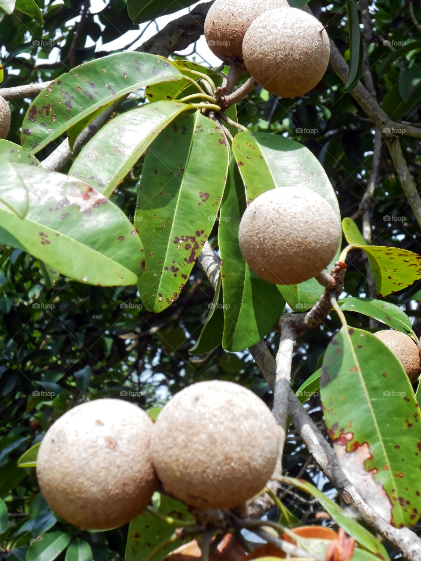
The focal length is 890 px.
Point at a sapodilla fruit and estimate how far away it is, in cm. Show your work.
Position in the image: (215, 444)
Opposite edges: (172, 494), (256, 396)
Size in the image = √((256 − 172)² + (494 − 396)²) = 129 px
Real size ≈ 5.6 cm
Distance from the camera = focal length × real size ÷ size in the image = 890 × 5.6 ÷ 129 = 38.6 cm
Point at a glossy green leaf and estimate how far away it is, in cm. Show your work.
Position in the image: (178, 204)
Opposite edges: (155, 310), (198, 111)
Size in the image = √((198 − 155)² + (310 − 111)²) = 204 px
Real size ≈ 12.8 cm
Distance from the camera = focal length × real size ÷ size in the image = 890 × 12.8 ÷ 204 = 55.8 cm
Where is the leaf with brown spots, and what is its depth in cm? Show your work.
Position in the image: (89, 92)
Opposite edges: (22, 128), (162, 56)
Size in the image = √((162 − 22)² + (128 − 56)²) = 157 px
Real size ≈ 10.1 cm
Distance from the camera = focal length × real size ÷ size in the image = 890 × 10.1 ÷ 157 = 57.3 cm
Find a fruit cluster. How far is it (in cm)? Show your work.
Position in the image: (148, 453)
Opposite edges: (38, 475), (279, 433)
Size in the image = √((279 − 38)² + (475 − 433)²) = 245 px
Real size ≈ 10.8 cm
Distance from the camera = focal length × real size ÷ size in the image = 890 × 10.8 ÷ 245 = 39.2 cm
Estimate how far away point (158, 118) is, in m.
0.532
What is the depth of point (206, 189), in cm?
55.5
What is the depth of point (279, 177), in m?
0.534
